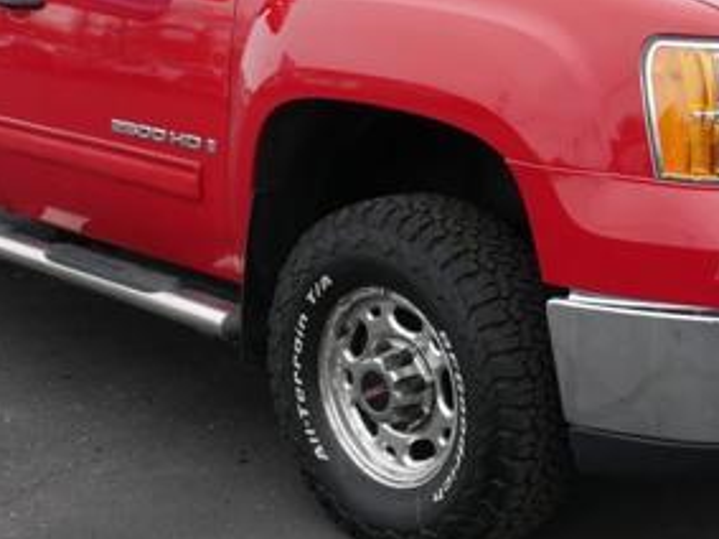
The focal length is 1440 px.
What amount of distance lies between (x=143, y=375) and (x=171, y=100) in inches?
56.2

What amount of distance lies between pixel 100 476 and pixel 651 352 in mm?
1889

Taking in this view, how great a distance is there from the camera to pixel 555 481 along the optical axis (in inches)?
128

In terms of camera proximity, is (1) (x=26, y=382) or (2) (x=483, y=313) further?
(1) (x=26, y=382)

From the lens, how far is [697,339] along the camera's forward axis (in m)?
2.79

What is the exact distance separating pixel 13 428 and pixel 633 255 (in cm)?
240

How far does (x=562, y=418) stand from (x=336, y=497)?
0.70m

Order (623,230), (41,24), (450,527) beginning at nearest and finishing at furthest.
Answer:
(623,230) → (450,527) → (41,24)

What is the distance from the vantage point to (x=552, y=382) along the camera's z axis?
3163 mm

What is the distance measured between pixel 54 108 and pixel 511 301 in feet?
5.99

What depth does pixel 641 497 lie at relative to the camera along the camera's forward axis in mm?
3932

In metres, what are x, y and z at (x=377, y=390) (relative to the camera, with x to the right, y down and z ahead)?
(0.04, 0.29, 3.53)

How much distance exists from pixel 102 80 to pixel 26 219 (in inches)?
48.2

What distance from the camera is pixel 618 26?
9.32ft

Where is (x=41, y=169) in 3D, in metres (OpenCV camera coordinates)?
(-1.00, -0.32, 4.53)

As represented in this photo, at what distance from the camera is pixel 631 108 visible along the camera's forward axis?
2.81 m

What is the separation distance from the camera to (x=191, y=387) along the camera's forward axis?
4.92m

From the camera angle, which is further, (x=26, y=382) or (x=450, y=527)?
(x=26, y=382)

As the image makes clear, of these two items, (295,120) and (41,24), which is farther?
(41,24)

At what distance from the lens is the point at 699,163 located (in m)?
2.79

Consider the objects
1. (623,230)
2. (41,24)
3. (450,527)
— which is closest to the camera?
(623,230)

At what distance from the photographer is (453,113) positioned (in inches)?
122

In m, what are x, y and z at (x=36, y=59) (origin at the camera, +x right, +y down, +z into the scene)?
(-0.98, -0.64, 4.38)
